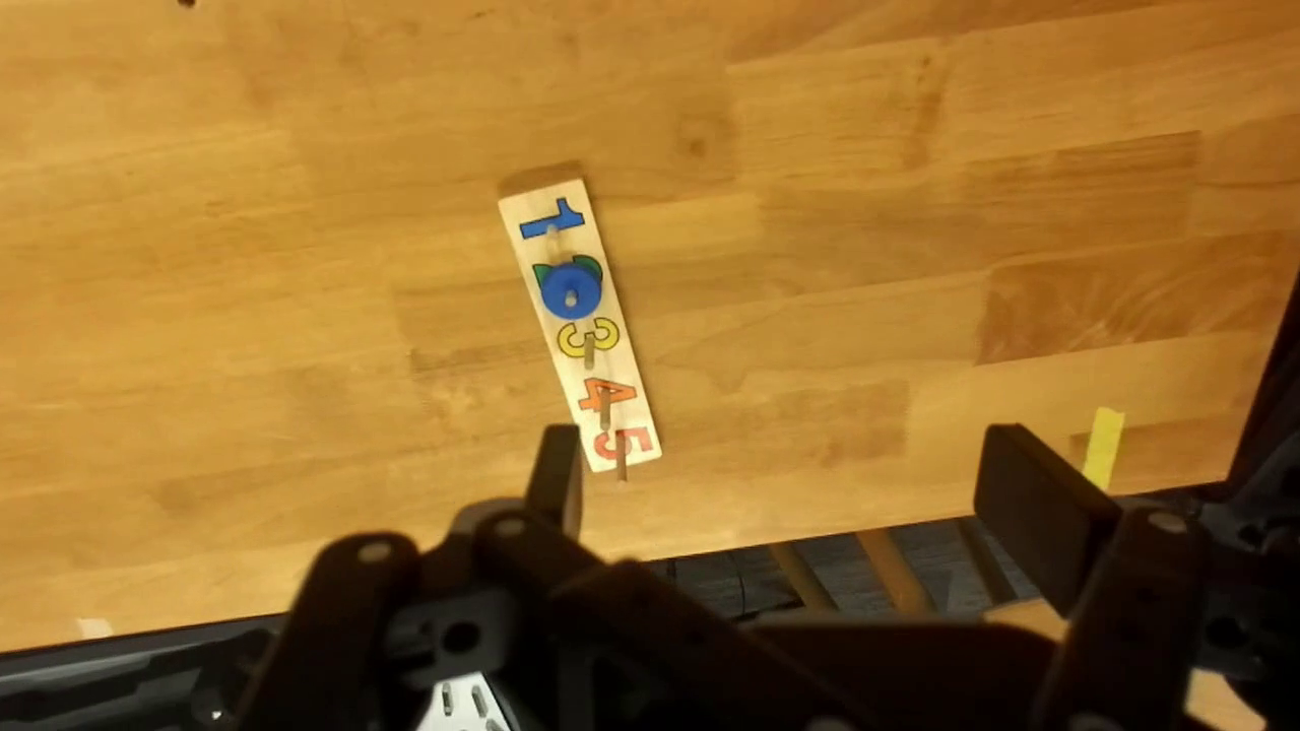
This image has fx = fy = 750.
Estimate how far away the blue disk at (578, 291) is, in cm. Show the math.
Real size ≈ 3.8 cm
Endpoints: (540, 291), (600, 291)
Size in the image = 600 - 540 = 60 px
Distance = focal length × real size / size in the image = 750 × 3.8 / 60 = 47.5 cm
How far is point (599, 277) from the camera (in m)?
0.47
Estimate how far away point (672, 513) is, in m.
0.59
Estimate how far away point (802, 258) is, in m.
0.49
